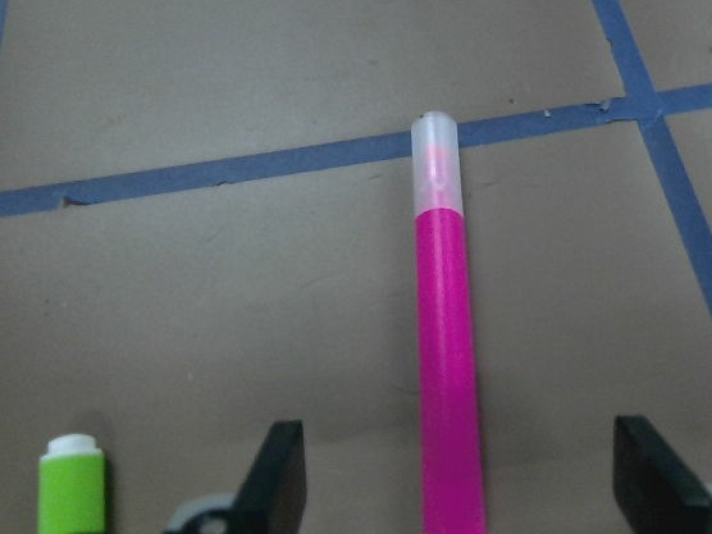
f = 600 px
Q1. How far above or below the gripper's pointing line does the green pen located at (72, 466) sit in the in-hand camera? (in m) Answer in JSON. Positive means down.
A1. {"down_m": 0.006}

Q2. how far sideways is the green pen located at (72, 466) from the tool tip
(in m) Answer in JSON. Positive means right.
A2. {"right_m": -0.102}

Q3. distance gripper fingertips→the pink pen located at (451, 443)? (in m) Answer in JSON.
A3. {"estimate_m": 0.003}

